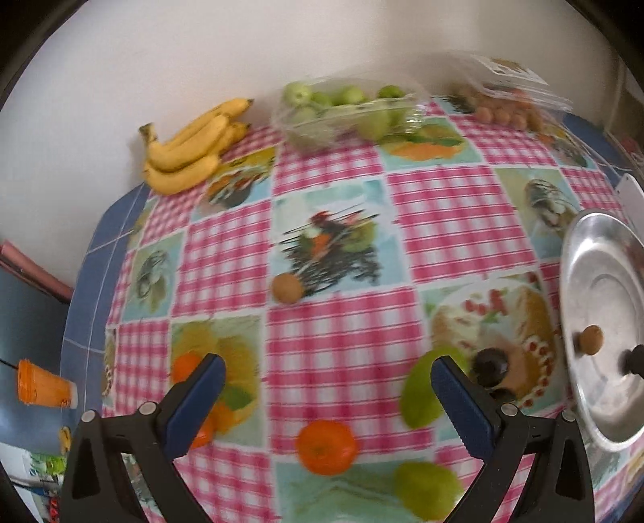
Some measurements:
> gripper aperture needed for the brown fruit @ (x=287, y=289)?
2.4 cm.
